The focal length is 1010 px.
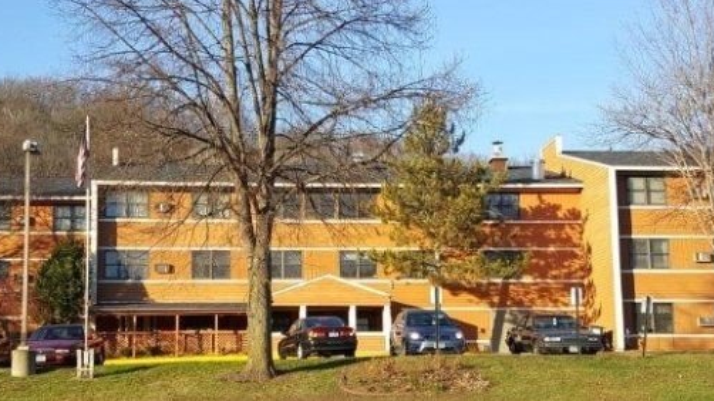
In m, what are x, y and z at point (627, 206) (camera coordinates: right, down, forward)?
(12.59, 0.33, 47.54)

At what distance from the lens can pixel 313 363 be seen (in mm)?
27184

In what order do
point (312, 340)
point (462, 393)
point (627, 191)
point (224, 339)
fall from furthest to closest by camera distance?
point (627, 191), point (224, 339), point (312, 340), point (462, 393)

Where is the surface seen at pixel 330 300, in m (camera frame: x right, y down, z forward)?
(-1.17, 4.45, 44.50)

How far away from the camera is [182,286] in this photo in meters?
47.6

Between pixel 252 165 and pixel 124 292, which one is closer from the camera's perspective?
pixel 252 165

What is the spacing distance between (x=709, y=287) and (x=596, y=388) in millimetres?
26522

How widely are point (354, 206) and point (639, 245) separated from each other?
2356 cm

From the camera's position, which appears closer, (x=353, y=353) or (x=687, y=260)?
(x=353, y=353)

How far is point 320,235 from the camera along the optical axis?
4814 centimetres

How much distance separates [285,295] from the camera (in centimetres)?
4429

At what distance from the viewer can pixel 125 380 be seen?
25047 millimetres

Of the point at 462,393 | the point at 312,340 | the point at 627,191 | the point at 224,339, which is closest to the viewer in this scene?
the point at 462,393

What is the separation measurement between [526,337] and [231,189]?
50.3 ft

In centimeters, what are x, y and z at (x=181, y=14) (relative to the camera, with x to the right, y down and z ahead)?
(-398, -418, 2306)

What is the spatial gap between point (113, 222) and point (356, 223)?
38.1 ft

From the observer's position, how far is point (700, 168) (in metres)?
25.2

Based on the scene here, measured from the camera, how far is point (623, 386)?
76.9ft

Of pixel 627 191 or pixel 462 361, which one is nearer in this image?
pixel 462 361

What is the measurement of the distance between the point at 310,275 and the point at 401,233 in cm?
525

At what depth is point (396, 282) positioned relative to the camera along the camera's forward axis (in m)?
48.3

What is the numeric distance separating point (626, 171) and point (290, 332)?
19727 millimetres

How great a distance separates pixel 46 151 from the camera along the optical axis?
55.1 metres
